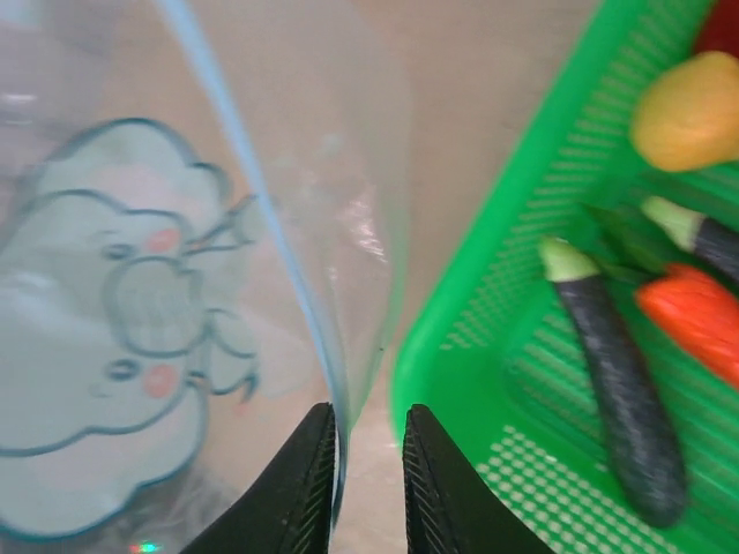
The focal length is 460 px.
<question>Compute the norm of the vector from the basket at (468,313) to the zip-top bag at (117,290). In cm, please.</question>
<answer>35.9</answer>
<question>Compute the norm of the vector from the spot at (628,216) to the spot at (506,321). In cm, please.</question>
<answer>9.7</answer>
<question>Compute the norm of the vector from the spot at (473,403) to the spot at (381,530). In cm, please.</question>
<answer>15.1</answer>
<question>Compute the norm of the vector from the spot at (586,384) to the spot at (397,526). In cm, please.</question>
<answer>18.0</answer>
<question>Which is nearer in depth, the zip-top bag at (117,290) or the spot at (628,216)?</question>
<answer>spot at (628,216)</answer>
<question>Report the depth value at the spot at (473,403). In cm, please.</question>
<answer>28.1</answer>
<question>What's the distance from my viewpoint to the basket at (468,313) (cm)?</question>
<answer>24.4</answer>
